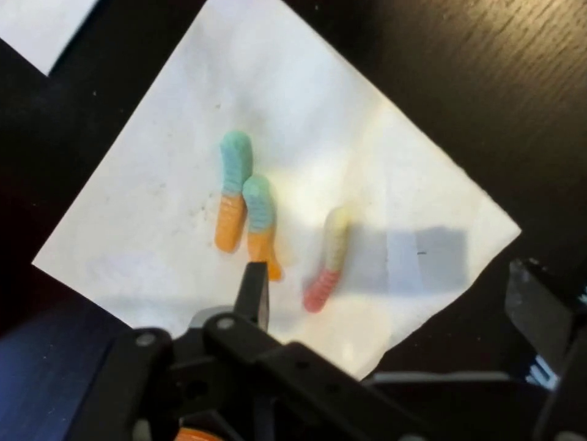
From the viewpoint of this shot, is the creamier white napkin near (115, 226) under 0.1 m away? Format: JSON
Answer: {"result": false}
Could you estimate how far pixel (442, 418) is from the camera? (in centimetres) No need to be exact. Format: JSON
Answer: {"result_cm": 8}
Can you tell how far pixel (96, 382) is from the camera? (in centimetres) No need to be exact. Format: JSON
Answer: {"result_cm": 9}
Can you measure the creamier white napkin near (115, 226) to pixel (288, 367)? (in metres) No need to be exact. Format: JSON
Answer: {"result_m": 0.15}
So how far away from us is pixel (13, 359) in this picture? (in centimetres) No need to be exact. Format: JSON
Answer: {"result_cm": 25}
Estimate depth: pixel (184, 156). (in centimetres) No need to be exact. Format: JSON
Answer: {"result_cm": 20}
